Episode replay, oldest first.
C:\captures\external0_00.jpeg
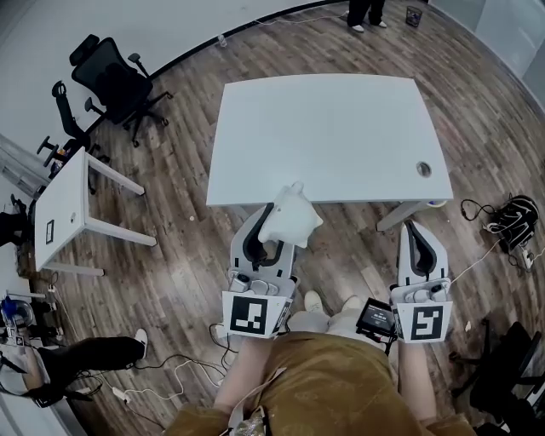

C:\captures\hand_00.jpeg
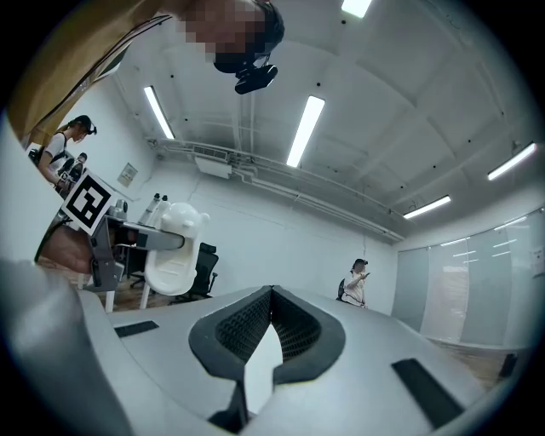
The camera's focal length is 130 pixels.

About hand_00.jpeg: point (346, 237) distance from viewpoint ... 3.3 meters.
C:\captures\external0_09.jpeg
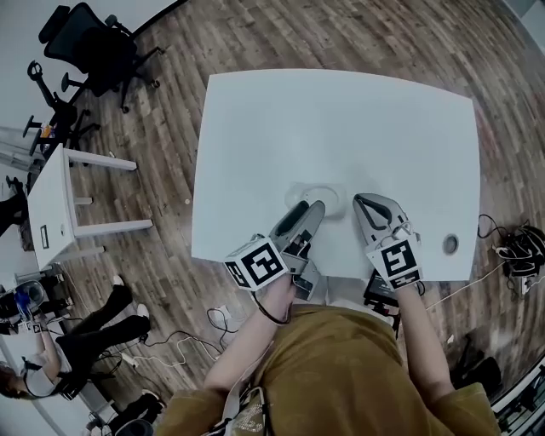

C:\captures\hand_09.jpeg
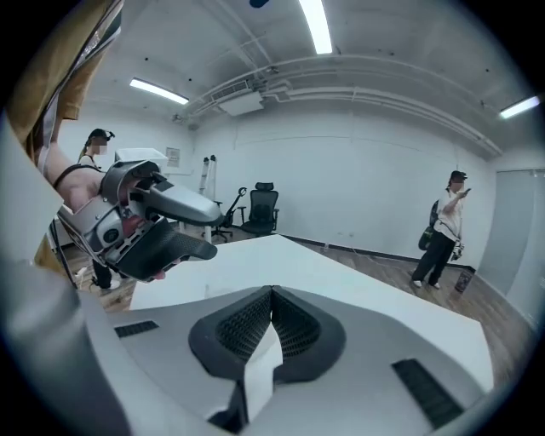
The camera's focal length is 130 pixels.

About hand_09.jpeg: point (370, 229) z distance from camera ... 2.0 meters.
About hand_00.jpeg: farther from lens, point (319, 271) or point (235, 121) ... Point (319, 271).
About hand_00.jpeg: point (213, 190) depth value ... 3.1 meters.
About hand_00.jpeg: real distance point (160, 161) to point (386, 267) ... 7.9 meters.
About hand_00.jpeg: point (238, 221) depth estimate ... 3.0 meters.
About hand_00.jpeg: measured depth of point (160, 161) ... 3.1 meters.
